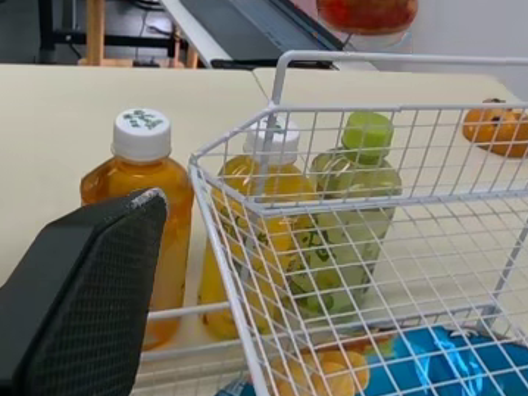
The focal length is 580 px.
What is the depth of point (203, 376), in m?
0.373
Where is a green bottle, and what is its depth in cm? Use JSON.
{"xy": [355, 171], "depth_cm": 37.6}
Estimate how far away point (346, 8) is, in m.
0.263
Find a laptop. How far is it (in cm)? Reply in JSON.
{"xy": [256, 28], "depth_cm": 110.7}
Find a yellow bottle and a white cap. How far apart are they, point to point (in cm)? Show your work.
Yellow bottle: at (269, 150), depth ≈ 31.0 cm
White cap: at (143, 128), depth ≈ 31.4 cm
Offset across the image ≈ 7.1 cm
Depth offset = 31.4 − 31.0 = 0.4 cm
Total distance = √(offset across the image² + depth offset²) = √(7.1² + 0.4²) = 7.1 cm
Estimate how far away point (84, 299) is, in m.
0.067
